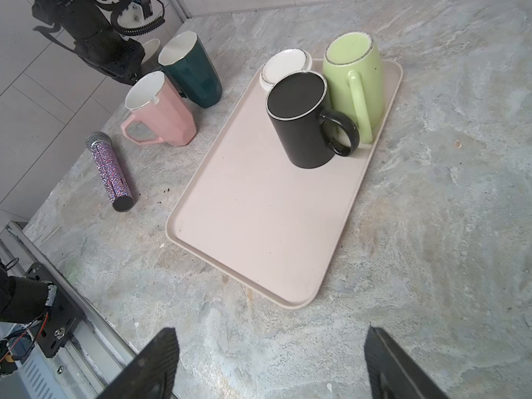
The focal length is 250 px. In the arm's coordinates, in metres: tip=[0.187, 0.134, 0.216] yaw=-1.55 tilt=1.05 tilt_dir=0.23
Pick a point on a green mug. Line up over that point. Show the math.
Green mug: pixel (351, 63)
Spot straight below the gripper: (337, 356)
Gap right in the picture: about 0.070 m
Gap up in the picture: about 0.271 m
Picture right, in the arm's axes = (cos(yaw), sin(yaw)) = (cos(-1.55), sin(-1.55)) = (0.021, -1.000)
Picture up, in the arm's axes = (-sin(yaw), cos(yaw)) = (1.000, 0.021)
Move = gap right * picture right + gap up * picture up = 0.070 * (0.021, -1.000) + 0.271 * (1.000, 0.021) = (0.272, -0.064) m
Goal = tip + move = (0.187, 0.134) + (0.272, -0.064) = (0.459, 0.070) m
Distance to move = sqrt(0.272^2 + (-0.064)^2) = 0.279 m
Lined up before moving (within 0.02 m)? 0.279 >= 0.02, so no
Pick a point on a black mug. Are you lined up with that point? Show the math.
Black mug: pixel (298, 98)
Spot straight below the gripper: (337, 356)
Gap right in the picture: about 0.003 m
Gap up in the picture: about 0.253 m
Picture right, in the arm's axes = (cos(yaw), sin(yaw)) = (cos(-1.55), sin(-1.55)) = (0.021, -1.000)
Picture up, in the arm's axes = (-sin(yaw), cos(yaw)) = (1.000, 0.021)
Move = gap right * picture right + gap up * picture up = 0.003 * (0.021, -1.000) + 0.253 * (1.000, 0.021) = (0.253, 0.002) m
Goal = tip + move = (0.187, 0.134) + (0.253, 0.002) = (0.440, 0.136) m
Distance to move = sqrt(0.253^2 + 0.002^2) = 0.253 m
Lined up (within 0.02 m)? 0.253 >= 0.02, so no
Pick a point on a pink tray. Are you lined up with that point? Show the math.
Pink tray: pixel (258, 216)
Spot straight below the gripper: (337, 356)
Gap right in the picture: about -0.090 m
Gap up in the picture: about 0.166 m
Picture right, in the arm's axes = (cos(yaw), sin(yaw)) = (cos(-1.55), sin(-1.55)) = (0.021, -1.000)
Picture up, in the arm's axes = (-sin(yaw), cos(yaw)) = (1.000, 0.021)
Move = gap right * picture right + gap up * picture up = -0.090 * (0.021, -1.000) + 0.166 * (1.000, 0.021) = (0.164, 0.093) m
Goal = tip + move = (0.187, 0.134) + (0.164, 0.093) = (0.351, 0.227) m
Distance to move = sqrt(0.164^2 + 0.093^2) = 0.189 m
Lined up (within 0.02 m)? 0.189 >= 0.02, so no
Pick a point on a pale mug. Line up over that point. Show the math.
Pale mug: pixel (155, 104)
Spot straight below the gripper: (337, 356)
Gap right in the picture: about -0.234 m
Gap up in the picture: about 0.338 m
Picture right, in the arm's axes = (cos(yaw), sin(yaw)) = (cos(-1.55), sin(-1.55)) = (0.021, -1.000)
Picture up, in the arm's axes = (-sin(yaw), cos(yaw)) = (1.000, 0.021)
Move = gap right * picture right + gap up * picture up = -0.234 * (0.021, -1.000) + 0.338 * (1.000, 0.021) = (0.333, 0.241) m
Goal = tip + move = (0.187, 0.134) + (0.333, 0.241) = (0.520, 0.375) m
Distance to move = sqrt(0.333^2 + 0.241^2) = 0.411 m
Lined up before moving (within 0.02 m)? 0.411 >= 0.02, so no
